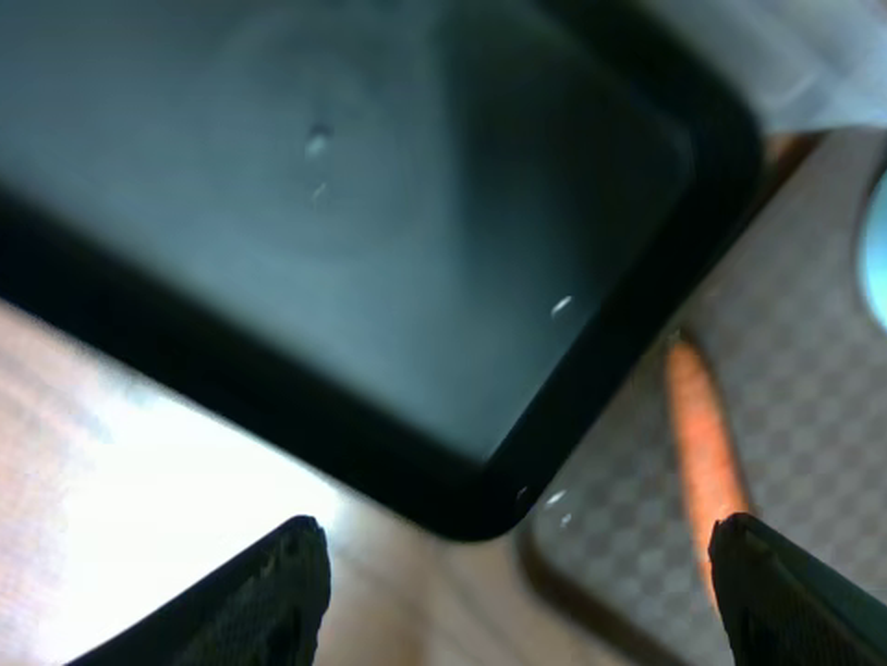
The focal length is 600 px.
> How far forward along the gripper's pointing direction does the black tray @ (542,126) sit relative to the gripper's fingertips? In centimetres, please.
That'd be 16.7 cm.
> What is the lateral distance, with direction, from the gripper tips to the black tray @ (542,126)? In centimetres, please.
1.0 cm right, approximately.
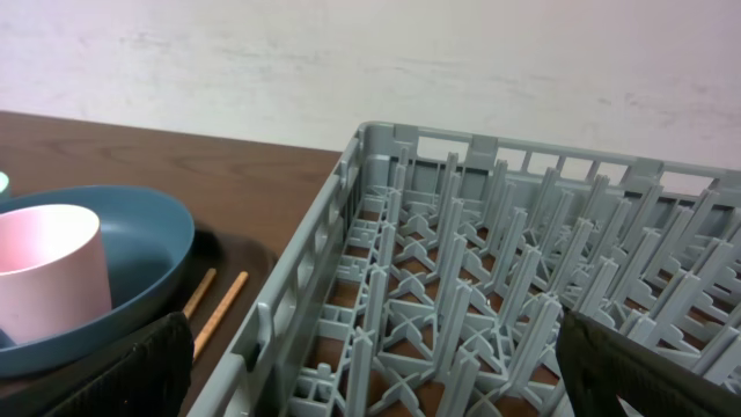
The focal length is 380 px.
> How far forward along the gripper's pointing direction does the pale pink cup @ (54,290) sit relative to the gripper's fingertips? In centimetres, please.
That'd be 11.3 cm.
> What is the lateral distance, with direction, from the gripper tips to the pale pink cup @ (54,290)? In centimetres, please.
19.2 cm left, approximately.
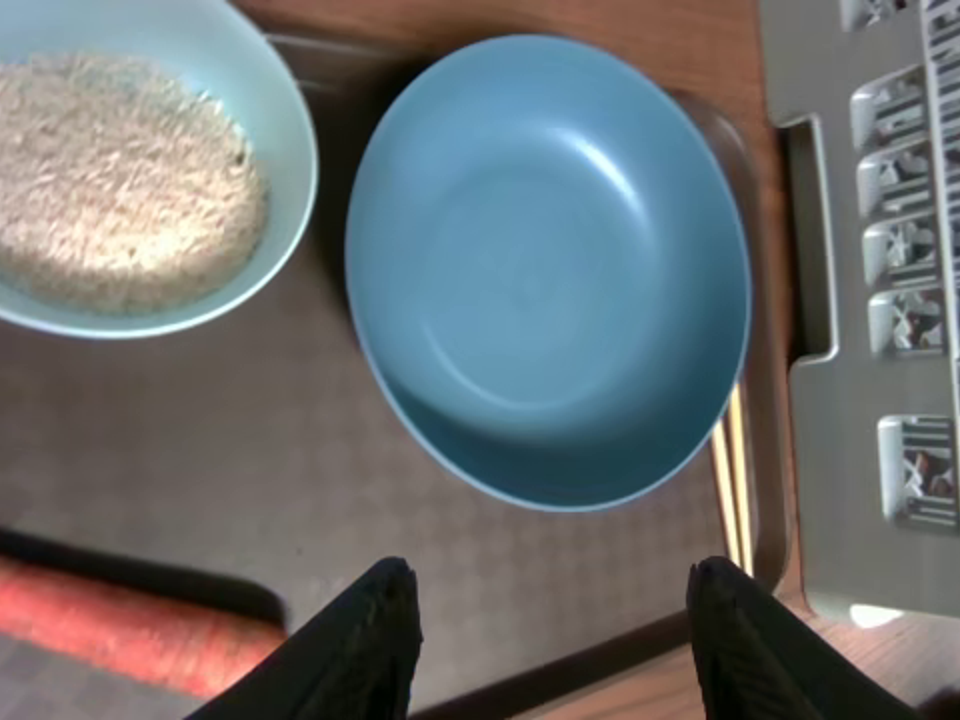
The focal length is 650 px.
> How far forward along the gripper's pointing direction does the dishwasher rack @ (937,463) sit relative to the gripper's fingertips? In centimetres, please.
That'd be 22.7 cm.
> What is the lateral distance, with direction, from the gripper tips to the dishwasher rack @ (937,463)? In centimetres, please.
21.6 cm right, approximately.
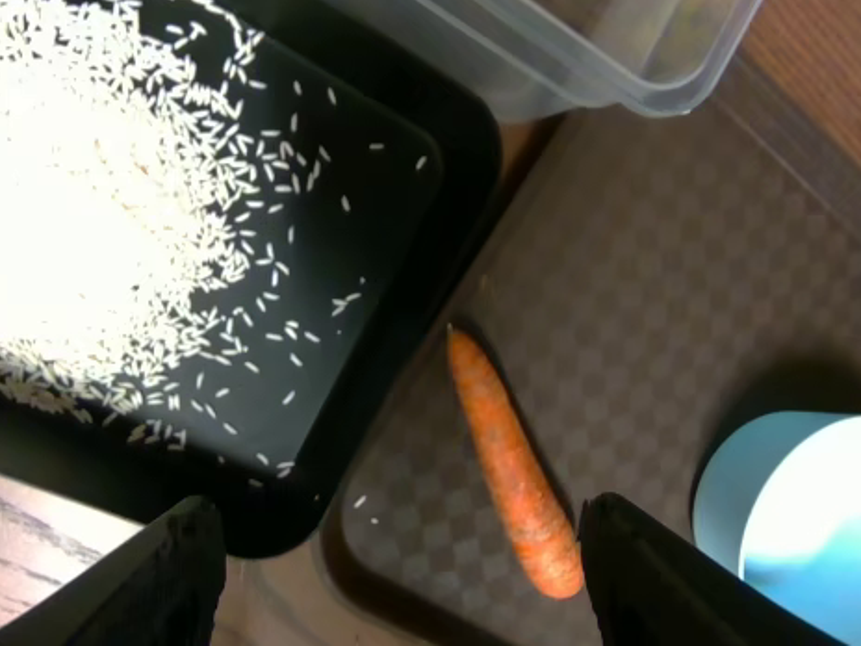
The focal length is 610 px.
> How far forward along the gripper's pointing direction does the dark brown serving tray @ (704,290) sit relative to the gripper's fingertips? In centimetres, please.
That'd be 19.8 cm.
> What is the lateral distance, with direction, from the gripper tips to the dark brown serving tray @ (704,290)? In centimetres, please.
15.0 cm right, approximately.
